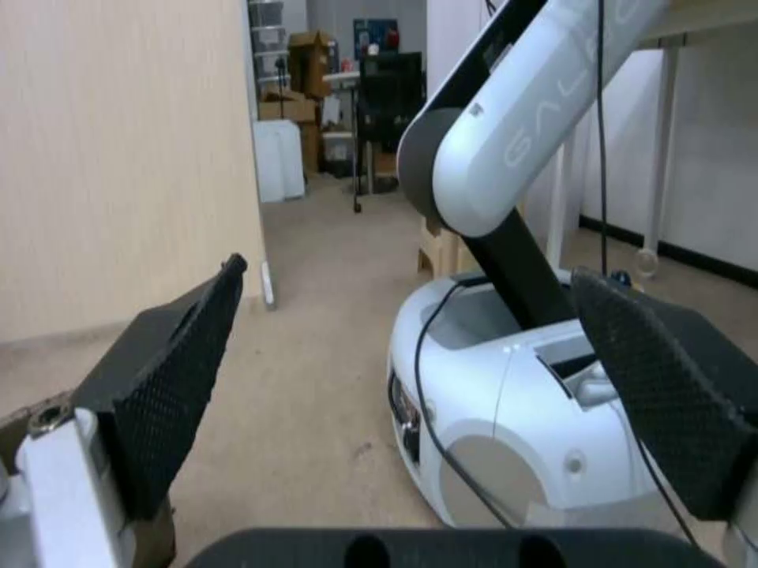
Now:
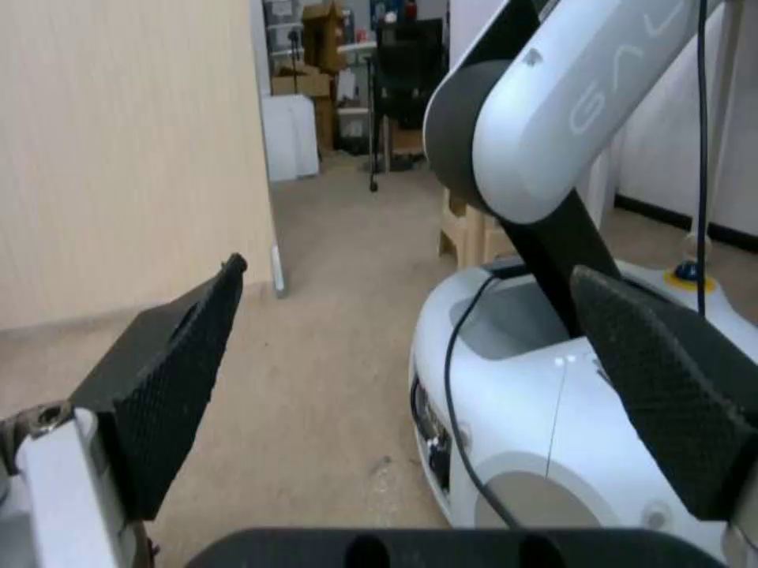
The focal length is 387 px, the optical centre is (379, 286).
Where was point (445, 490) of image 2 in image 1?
[416, 463]
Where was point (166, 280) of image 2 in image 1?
[161, 294]
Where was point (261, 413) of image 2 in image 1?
[255, 410]
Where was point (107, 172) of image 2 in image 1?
[108, 192]
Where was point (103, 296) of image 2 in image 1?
[101, 309]
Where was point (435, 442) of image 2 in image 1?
[409, 425]
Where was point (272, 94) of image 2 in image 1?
[259, 118]
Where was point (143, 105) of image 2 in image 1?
[143, 131]
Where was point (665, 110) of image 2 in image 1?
[620, 139]
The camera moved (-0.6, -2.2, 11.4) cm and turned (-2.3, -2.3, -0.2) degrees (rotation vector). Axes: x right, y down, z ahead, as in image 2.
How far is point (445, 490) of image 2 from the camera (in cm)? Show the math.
Match in image 1: (416, 463)
Lens distortion: small, but non-square pixels can throw off triangulation
Estimated depth: about 58.6 cm
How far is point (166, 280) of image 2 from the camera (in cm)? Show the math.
Match in image 1: (161, 294)
Lens distortion: small
Corrected for the turn = (161, 294) rotated by (2.3, 2.3, 0.2) degrees = (181, 278)
Parallax in x = 181 - 166 = 15 px
Pixels from centre = 181 - 379 = -198 px
Depth = (focal length * move right - pixels from centre * move ahead) / parallax = (387 * (-0.6) - (-198) * 11.4) / 15 = (-232.2 - (-2257.2)) / 15 = 2025 / 15 = 135.0 cm
